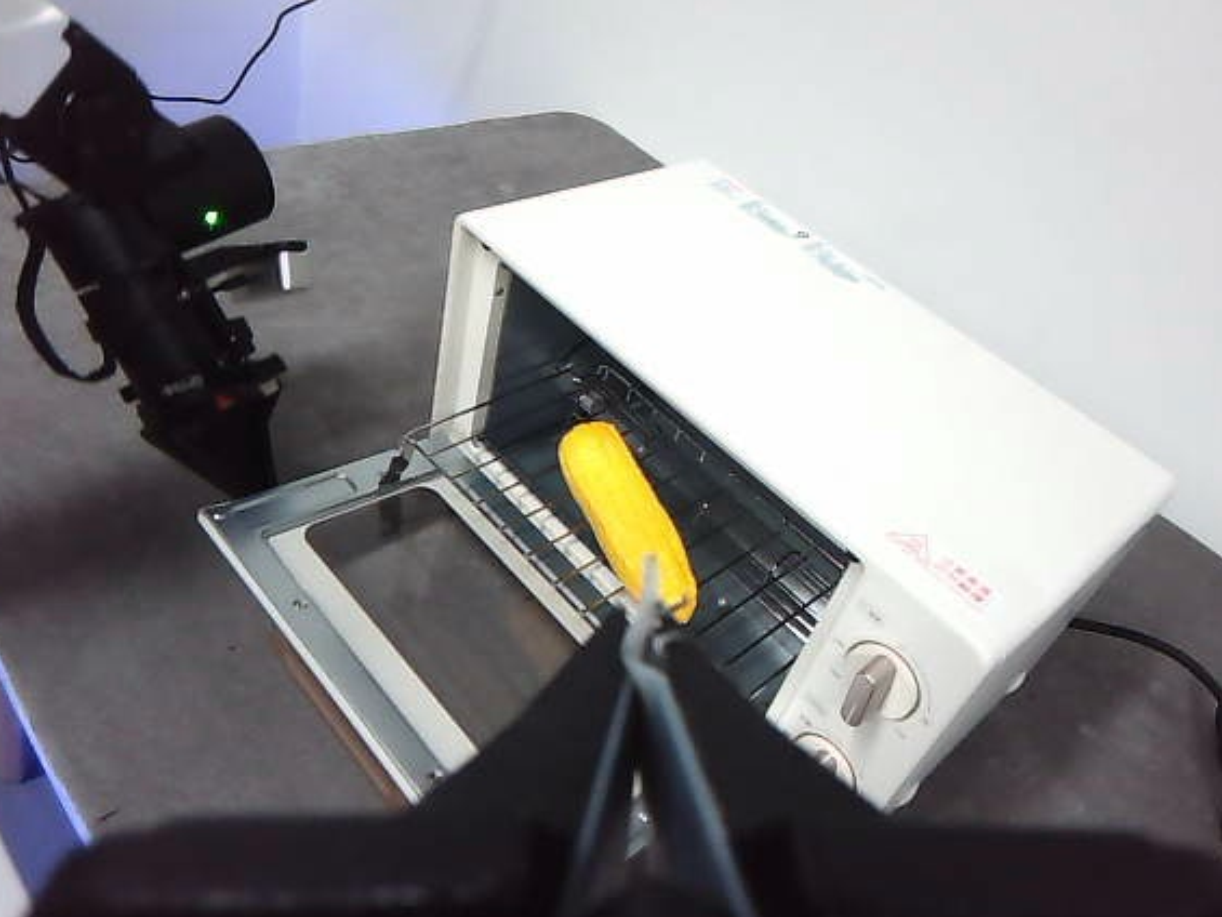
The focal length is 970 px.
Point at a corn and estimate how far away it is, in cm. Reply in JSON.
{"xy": [628, 511], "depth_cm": 52.2}
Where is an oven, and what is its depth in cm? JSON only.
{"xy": [842, 362], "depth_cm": 52.4}
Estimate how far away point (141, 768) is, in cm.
47.4
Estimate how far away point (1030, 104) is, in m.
0.81
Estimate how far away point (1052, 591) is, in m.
0.43
